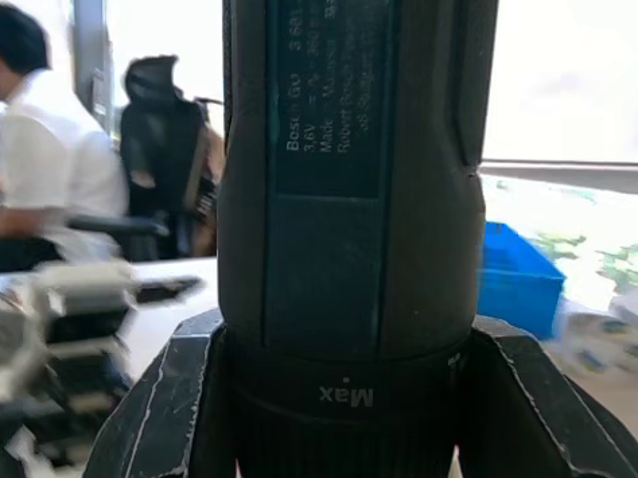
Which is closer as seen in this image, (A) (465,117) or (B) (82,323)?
(A) (465,117)

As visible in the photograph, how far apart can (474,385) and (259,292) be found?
1.43 inches

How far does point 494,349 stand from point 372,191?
0.099 ft

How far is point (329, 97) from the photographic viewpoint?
6.3 cm

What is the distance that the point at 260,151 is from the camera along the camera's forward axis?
0.066 metres

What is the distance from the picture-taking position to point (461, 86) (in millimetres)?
65

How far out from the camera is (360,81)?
62 millimetres

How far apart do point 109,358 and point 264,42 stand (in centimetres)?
27.4

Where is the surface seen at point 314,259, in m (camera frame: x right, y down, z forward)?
(-0.001, 0.003, 0.067)

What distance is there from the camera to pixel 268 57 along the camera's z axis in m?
0.064

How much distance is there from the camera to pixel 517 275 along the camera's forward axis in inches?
23.33

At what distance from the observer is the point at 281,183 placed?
0.066 metres

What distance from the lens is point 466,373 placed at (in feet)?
0.263

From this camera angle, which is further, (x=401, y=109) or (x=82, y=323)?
(x=82, y=323)

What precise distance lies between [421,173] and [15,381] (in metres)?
0.301

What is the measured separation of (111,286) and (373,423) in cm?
25.5

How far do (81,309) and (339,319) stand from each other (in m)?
0.261

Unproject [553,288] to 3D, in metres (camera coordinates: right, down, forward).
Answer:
(0.266, 0.057, 0.601)

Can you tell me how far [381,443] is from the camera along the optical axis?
7.3cm

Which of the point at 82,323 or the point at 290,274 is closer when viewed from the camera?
the point at 290,274

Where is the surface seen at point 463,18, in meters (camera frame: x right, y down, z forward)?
(0.017, -0.026, 0.064)
